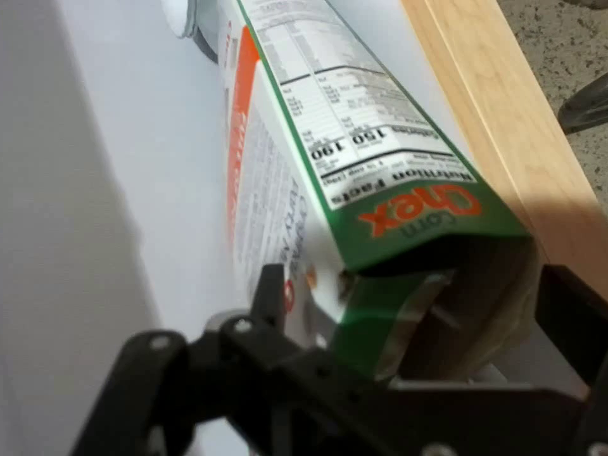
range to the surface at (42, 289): 415 millimeters
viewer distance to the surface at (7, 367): 390 millimeters
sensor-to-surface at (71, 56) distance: 481 millimeters
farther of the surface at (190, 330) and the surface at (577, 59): The surface at (577, 59)
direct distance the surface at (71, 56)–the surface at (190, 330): 303 millimeters
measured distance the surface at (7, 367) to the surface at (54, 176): 172 millimeters
